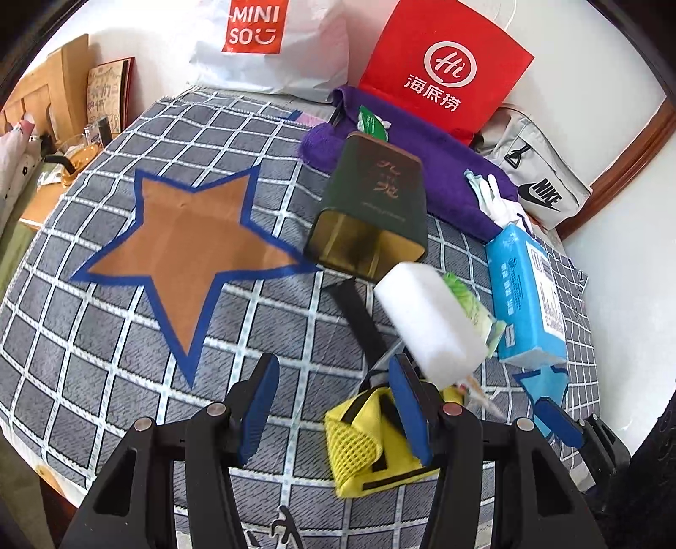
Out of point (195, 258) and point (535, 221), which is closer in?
Point (195, 258).
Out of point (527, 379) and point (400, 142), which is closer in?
Point (527, 379).
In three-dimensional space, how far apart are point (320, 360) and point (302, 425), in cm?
4.6 cm.
